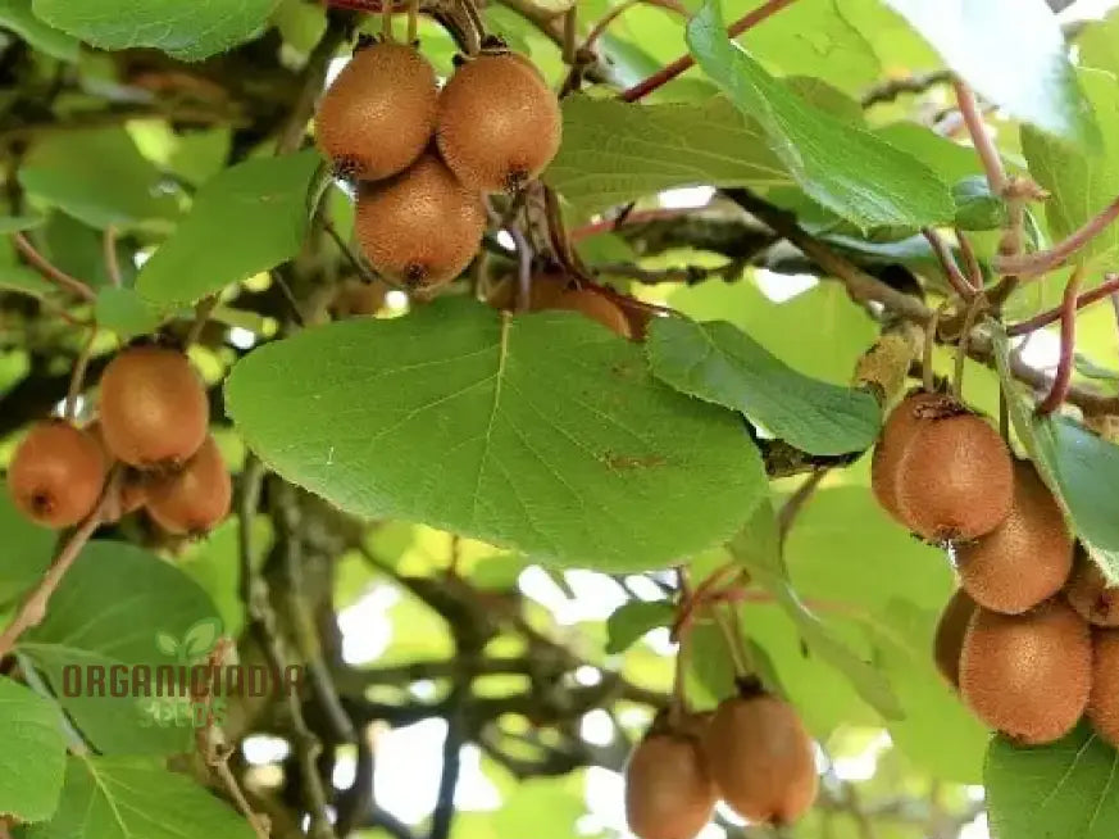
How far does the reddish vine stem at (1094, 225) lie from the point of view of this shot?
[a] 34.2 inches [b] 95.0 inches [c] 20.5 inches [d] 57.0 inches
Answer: [a] 34.2 inches
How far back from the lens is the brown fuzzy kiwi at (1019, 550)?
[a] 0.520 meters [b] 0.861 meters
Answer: [b] 0.861 meters
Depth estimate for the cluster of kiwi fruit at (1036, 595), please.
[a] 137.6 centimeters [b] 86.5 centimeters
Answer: [b] 86.5 centimeters
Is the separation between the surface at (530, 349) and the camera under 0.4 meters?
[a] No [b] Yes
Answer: [a] No
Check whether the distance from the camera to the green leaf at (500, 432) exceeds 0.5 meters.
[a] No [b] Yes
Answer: [b] Yes
